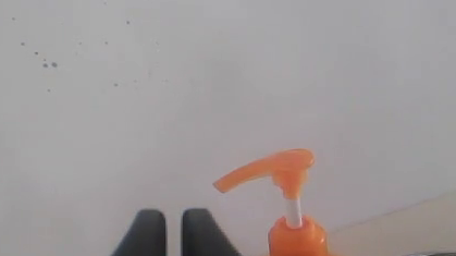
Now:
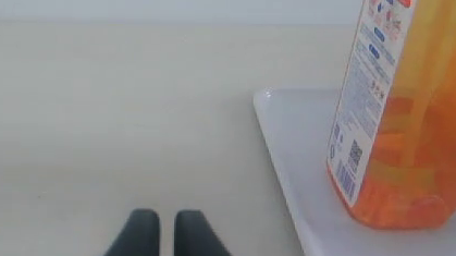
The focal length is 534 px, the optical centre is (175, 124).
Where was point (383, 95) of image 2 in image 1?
out of view
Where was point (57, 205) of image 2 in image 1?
out of view
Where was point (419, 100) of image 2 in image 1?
out of view
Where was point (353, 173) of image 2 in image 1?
out of view
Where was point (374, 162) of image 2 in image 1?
out of view
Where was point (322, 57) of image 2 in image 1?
out of view
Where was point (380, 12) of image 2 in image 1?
out of view
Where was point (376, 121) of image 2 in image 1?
out of view
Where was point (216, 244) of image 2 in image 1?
on the gripper
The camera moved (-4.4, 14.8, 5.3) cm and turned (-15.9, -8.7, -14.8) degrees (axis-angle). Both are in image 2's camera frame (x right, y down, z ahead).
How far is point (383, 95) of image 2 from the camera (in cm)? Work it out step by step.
In image 1: out of view, so can't triangulate
Estimated depth: about 32.7 cm
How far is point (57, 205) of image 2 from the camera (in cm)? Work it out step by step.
In image 1: out of view, so can't triangulate
Estimated depth: about 39.8 cm
